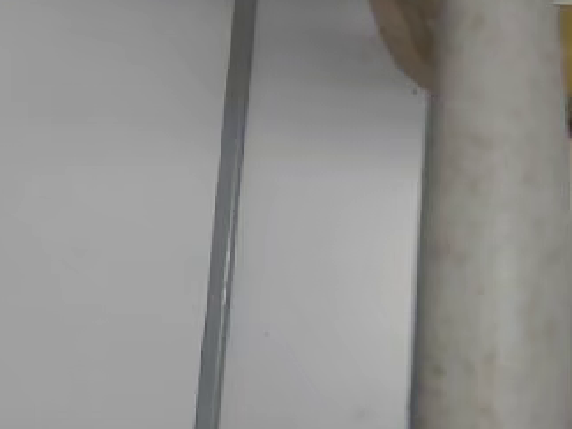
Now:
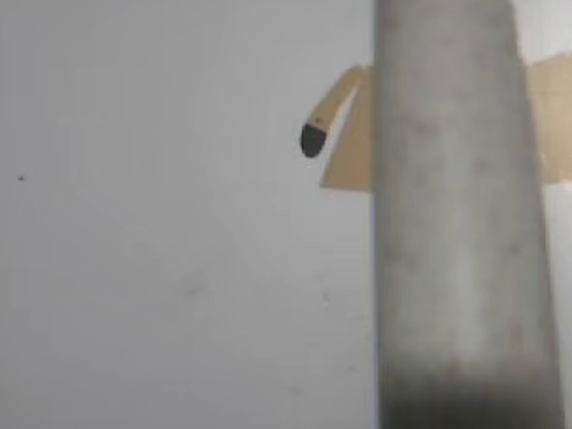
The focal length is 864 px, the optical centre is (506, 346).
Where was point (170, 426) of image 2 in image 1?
out of view
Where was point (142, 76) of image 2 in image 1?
[353, 282]
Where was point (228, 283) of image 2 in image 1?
[386, 409]
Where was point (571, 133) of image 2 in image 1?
out of view
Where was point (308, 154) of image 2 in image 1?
hidden
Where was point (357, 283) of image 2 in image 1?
hidden
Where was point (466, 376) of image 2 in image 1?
moved
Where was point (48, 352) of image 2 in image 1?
out of view
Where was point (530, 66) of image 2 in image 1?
out of view
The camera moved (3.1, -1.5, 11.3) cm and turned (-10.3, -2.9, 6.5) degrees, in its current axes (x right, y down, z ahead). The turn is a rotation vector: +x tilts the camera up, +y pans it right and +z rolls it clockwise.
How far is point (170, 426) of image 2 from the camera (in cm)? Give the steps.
Same point in image 1: out of view, so can't triangulate
Depth: about 18.1 cm
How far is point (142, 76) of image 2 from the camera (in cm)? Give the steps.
Same point in image 1: (353, 282)
Lens distortion: small
With the camera's turn undone = (353, 282) rotated by (10.3, 2.9, -6.5) degrees = (379, 139)
Parallax in x = 379 - 142 = 237 px
Pixels from centre = 379 - 506 = -127 px
Depth = (focal length * move right - pixels from centre * move ahead) / parallax = (864 * 3.1 - (-127) * 11.3) / 237 = (2678.4 - (-1435.1)) / 237 = 4113.5 / 237 = 17.4 cm
